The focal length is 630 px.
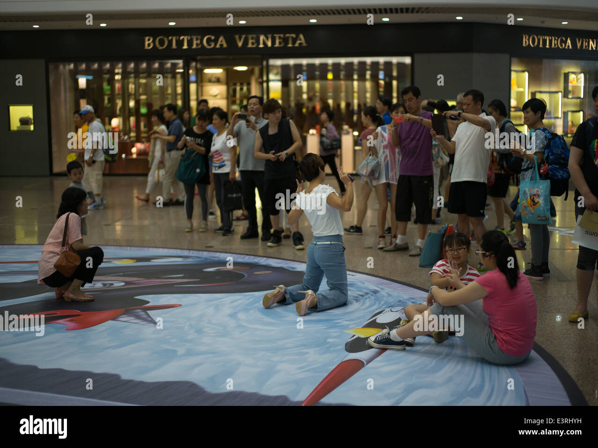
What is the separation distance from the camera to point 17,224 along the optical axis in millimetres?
9300

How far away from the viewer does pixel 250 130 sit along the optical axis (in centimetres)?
791

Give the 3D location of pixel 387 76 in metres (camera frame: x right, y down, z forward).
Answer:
(2.25, -3.76, 16.10)

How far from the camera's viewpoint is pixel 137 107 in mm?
16980

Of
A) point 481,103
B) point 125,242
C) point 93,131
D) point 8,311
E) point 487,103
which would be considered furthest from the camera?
point 487,103

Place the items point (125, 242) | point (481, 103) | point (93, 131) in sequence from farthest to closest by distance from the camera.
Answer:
1. point (93, 131)
2. point (125, 242)
3. point (481, 103)

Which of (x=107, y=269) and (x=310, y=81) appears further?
(x=310, y=81)

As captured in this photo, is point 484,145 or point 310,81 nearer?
point 484,145

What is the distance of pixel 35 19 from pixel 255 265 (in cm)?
1138

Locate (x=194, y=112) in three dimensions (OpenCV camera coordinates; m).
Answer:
(-2.83, -3.01, 17.07)

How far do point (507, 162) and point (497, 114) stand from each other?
67 centimetres

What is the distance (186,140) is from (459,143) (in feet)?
12.0

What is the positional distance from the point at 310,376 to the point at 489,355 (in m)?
1.09

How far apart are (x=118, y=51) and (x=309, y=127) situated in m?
5.32

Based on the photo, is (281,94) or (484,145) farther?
(281,94)

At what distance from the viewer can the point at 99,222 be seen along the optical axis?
948 centimetres

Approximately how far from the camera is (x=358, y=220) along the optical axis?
8.34 m

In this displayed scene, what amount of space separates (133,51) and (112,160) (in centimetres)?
575

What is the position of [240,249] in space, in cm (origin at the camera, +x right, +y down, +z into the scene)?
(-70, 30, 757)

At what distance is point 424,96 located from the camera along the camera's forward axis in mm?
15734

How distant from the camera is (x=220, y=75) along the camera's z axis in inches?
662

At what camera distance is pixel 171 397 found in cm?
345

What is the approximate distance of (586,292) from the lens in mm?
4666
